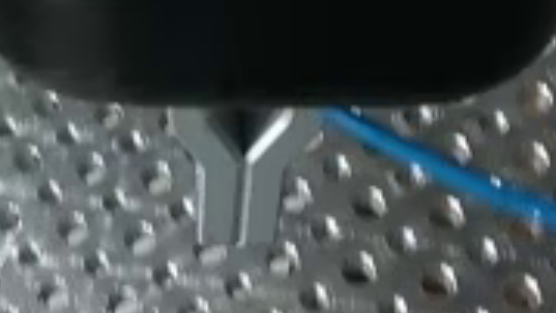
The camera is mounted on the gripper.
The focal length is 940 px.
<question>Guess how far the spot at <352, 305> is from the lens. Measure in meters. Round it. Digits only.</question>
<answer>0.25</answer>
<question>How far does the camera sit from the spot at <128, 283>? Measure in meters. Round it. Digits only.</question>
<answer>0.25</answer>
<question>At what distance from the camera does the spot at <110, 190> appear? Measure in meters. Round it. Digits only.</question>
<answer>0.27</answer>
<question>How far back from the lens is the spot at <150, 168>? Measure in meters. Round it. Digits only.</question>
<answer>0.27</answer>
